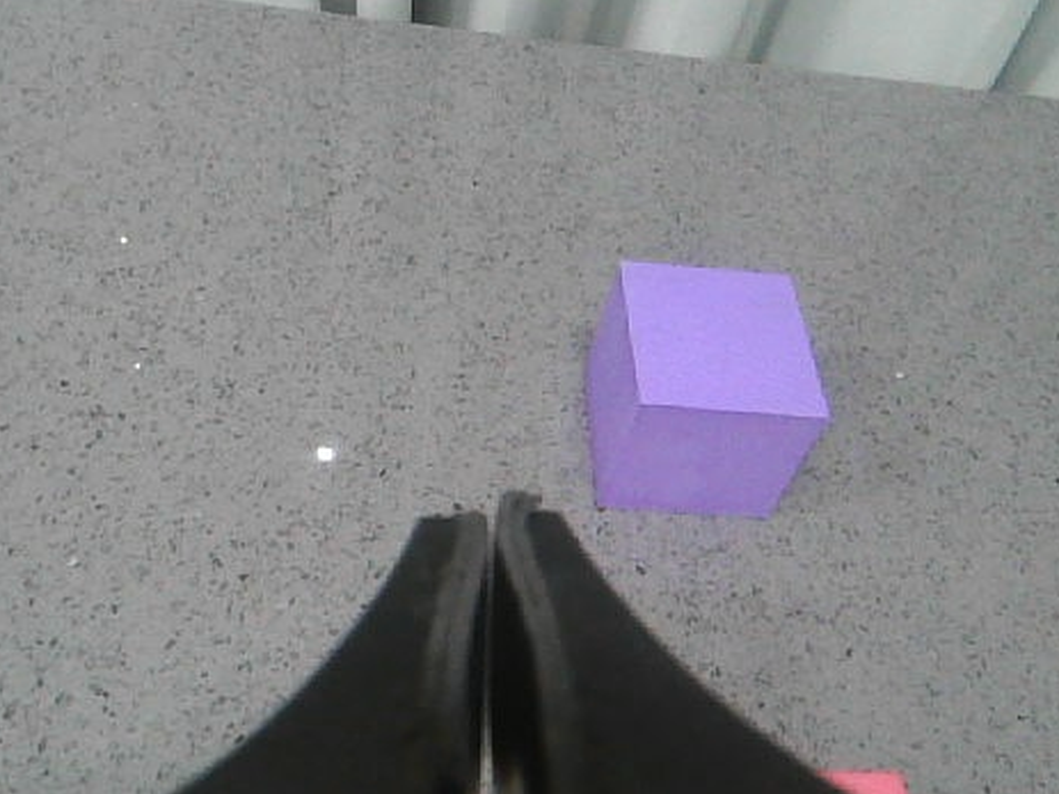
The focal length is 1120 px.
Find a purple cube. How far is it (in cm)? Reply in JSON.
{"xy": [707, 410], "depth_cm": 34.3}
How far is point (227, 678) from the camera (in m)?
0.329
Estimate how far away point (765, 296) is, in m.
0.378
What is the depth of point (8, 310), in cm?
40.4
